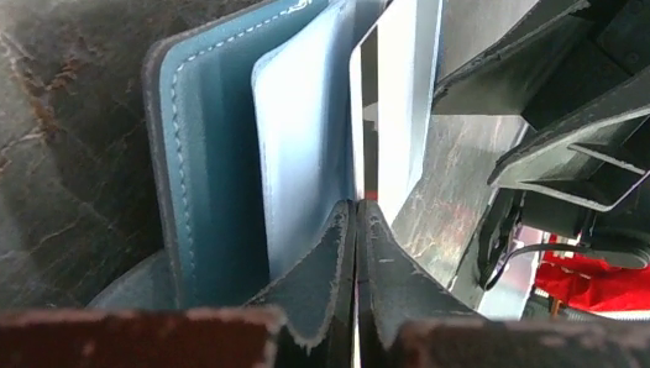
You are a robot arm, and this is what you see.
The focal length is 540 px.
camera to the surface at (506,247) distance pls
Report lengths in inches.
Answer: 18.2
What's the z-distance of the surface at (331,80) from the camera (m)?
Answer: 0.130
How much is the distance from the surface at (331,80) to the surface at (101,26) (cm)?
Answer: 5.6
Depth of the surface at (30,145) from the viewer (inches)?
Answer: 3.4
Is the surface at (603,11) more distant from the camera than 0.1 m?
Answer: yep
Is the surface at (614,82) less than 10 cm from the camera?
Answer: nope
